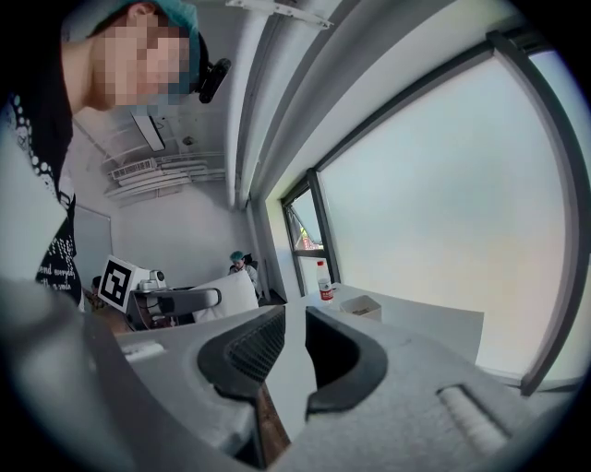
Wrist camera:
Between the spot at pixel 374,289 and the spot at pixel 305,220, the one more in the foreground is the spot at pixel 374,289.
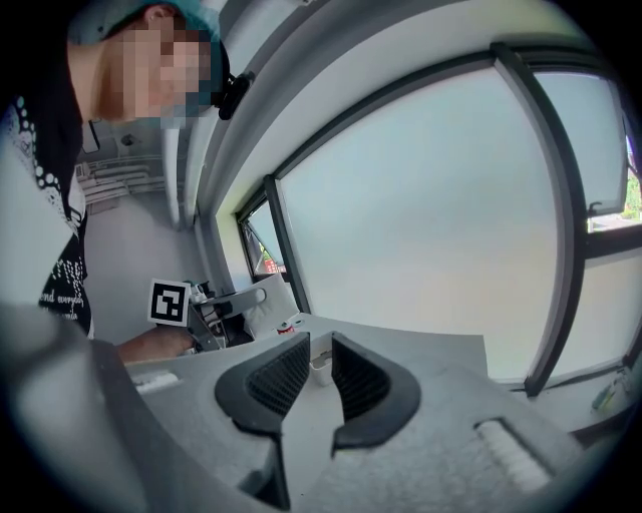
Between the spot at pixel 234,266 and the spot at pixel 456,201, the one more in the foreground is the spot at pixel 456,201.
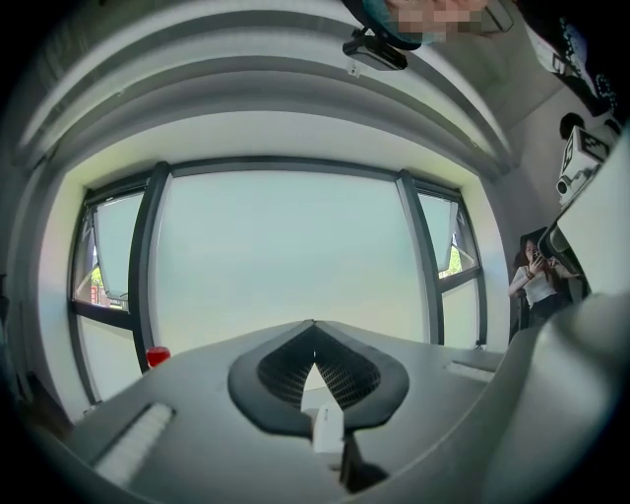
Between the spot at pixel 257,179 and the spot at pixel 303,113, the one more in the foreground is the spot at pixel 303,113.
